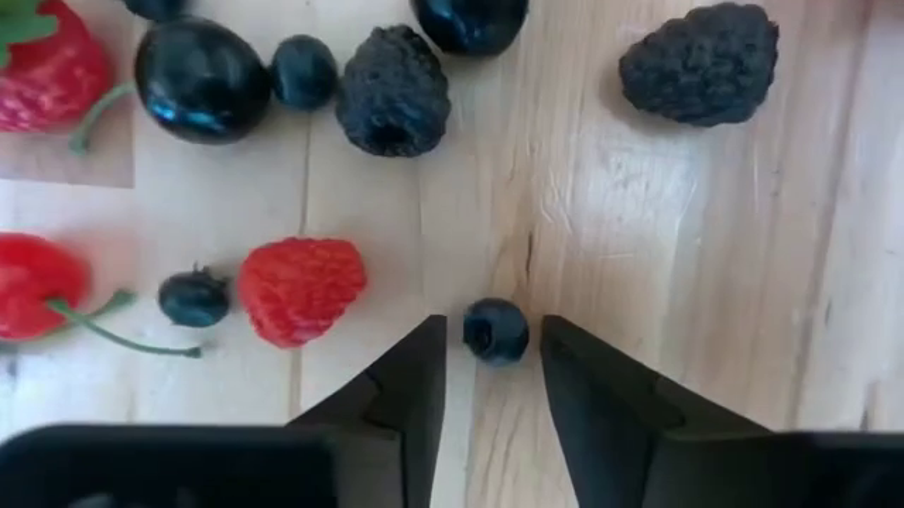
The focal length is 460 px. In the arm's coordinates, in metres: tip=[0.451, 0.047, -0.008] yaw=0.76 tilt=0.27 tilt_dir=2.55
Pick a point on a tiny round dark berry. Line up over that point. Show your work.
Tiny round dark berry: at (496, 330)
Going straight down, the gripper lands at: (497, 334)
Offset right in the image ≈ -0.001 m
Offset up in the image ≈ 0.004 m
Image right, in the arm's axes = (cos(yaw), sin(yaw)) = (cos(0.76), sin(0.76)) = (0.725, 0.689)
Image up, in the arm's axes = (-sin(yaw), cos(yaw)) = (-0.689, 0.725)
Move = offset right × image right + offset up × image up = -0.001 × (0.725, 0.689) + 0.004 × (-0.689, 0.725) = (-0.003, 0.002) m
New position = tip + move = (0.451, 0.047) + (-0.003, 0.002) = (0.448, 0.049) m
Length of the move = √((-0.003)² + 0.002²) = 0.004 m
Lined up to begin with (within 0.02 m)? 0.004 < 0.02, so yes
